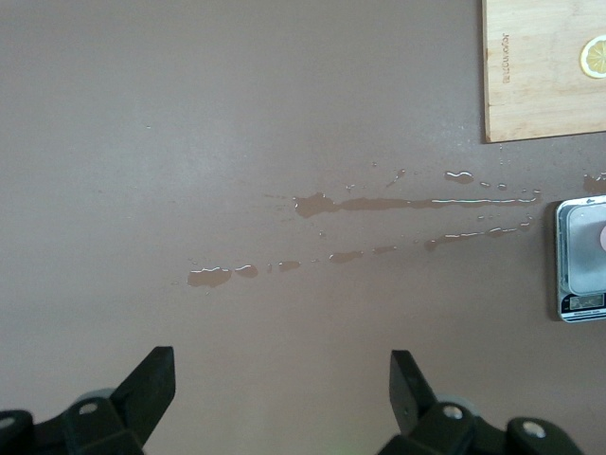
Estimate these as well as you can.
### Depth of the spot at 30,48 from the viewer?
~55.7 centimeters.

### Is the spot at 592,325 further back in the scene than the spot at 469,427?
Yes.

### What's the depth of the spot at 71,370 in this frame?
~64.3 centimeters.

